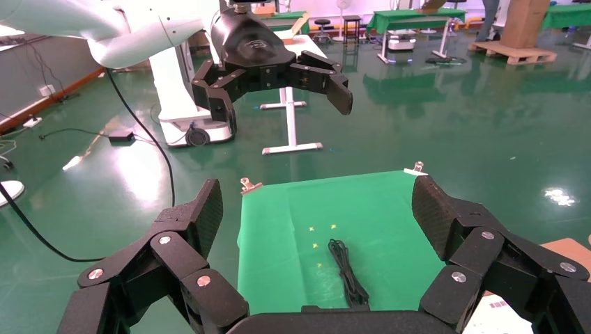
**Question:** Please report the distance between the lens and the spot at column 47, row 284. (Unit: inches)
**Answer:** The spot at column 47, row 284 sits about 29.9 inches away.

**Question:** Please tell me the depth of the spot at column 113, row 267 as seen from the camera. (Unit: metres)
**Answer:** Depth: 0.090 metres.

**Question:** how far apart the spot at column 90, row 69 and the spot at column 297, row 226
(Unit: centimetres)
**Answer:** About 337.0 centimetres.

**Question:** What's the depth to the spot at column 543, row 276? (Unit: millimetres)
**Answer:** Looks like 87 millimetres.

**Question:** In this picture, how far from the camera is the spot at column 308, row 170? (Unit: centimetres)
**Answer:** Approximately 130.5 centimetres.

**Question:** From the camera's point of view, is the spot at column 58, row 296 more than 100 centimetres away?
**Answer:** no

